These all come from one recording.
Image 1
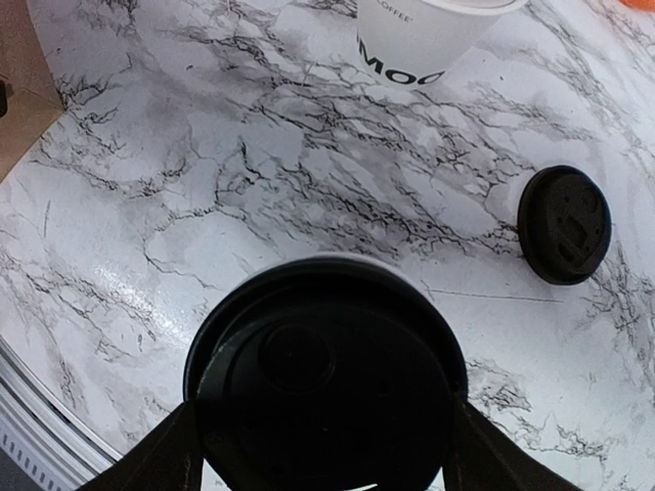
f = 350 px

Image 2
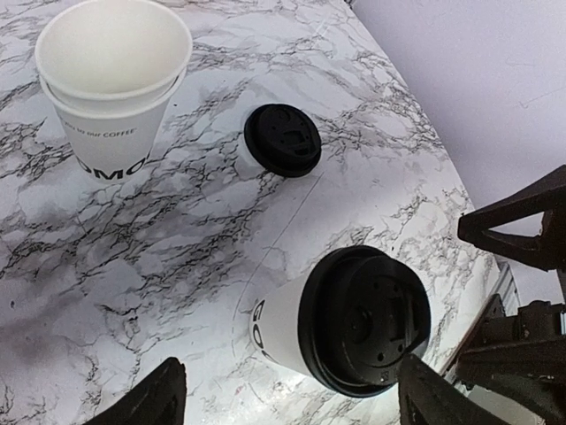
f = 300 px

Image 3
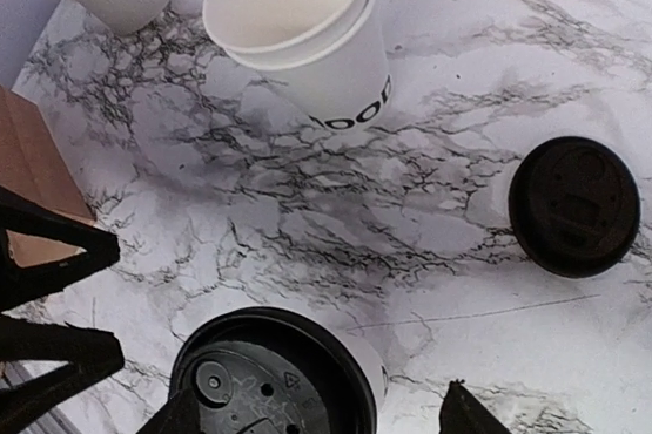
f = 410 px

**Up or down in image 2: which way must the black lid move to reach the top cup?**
Up.

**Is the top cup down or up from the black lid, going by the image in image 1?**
Up.

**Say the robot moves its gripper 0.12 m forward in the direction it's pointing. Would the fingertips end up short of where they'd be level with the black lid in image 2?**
Yes.

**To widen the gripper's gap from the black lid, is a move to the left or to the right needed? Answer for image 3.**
Left.

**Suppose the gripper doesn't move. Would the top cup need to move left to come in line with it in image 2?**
No.

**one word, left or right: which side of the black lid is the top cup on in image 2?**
Left.

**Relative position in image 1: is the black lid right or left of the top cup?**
Right.

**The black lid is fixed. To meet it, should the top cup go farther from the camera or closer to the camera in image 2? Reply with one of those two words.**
Farther.

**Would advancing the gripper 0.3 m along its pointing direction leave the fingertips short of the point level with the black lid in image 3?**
No.

